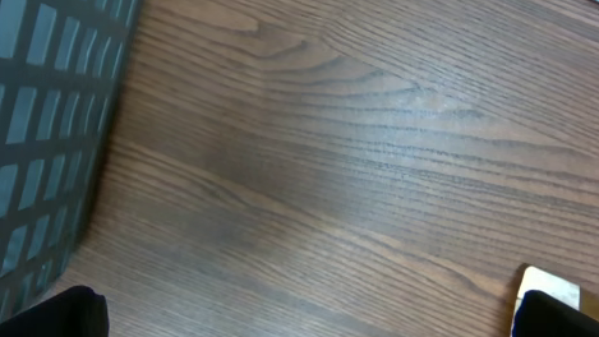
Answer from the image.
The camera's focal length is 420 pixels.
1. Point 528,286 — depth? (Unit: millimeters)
Maybe 325 mm.
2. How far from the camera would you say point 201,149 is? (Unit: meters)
Approximately 0.326 m.
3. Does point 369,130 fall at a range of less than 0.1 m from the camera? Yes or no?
no
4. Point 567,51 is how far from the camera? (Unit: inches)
12.4 in from the camera.
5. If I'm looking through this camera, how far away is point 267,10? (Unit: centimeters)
Looks like 31.5 cm.
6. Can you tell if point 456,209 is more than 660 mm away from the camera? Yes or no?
no
